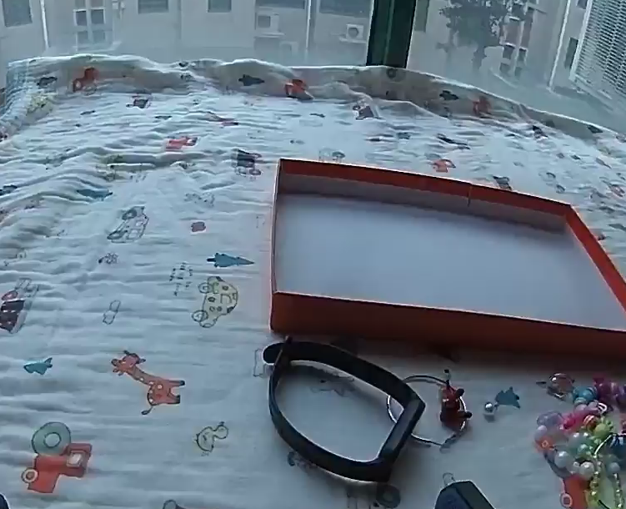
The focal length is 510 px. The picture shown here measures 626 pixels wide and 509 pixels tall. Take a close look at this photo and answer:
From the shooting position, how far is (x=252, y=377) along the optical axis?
0.289 metres

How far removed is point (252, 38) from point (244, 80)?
7.4 centimetres

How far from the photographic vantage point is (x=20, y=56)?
625mm

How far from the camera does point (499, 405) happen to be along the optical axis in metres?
0.296

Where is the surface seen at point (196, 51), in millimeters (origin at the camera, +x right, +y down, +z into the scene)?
(-153, -293, 678)

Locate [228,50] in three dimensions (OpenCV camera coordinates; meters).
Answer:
(-0.108, -0.294, 0.685)

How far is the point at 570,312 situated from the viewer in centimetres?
38.6

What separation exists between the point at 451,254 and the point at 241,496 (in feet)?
0.906

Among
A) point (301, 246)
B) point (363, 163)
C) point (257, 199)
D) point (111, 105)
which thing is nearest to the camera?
point (301, 246)

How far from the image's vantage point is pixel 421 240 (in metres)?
0.434

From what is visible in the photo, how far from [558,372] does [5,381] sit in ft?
1.199

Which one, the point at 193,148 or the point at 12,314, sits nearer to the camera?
the point at 12,314

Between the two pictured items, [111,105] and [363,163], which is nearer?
[363,163]

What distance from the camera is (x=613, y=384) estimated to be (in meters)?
0.313

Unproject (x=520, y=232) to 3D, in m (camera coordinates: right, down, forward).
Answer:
(0.205, -0.027, 0.477)

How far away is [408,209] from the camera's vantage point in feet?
1.564

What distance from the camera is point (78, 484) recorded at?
0.212m

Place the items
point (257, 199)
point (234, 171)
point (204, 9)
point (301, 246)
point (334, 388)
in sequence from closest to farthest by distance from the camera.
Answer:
point (334, 388) < point (301, 246) < point (257, 199) < point (234, 171) < point (204, 9)

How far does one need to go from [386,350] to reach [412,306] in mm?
34

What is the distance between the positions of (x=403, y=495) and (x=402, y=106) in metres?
0.547

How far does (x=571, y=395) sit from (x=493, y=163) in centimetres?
36.3

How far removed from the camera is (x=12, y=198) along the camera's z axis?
41.4cm

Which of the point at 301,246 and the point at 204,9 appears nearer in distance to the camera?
the point at 301,246
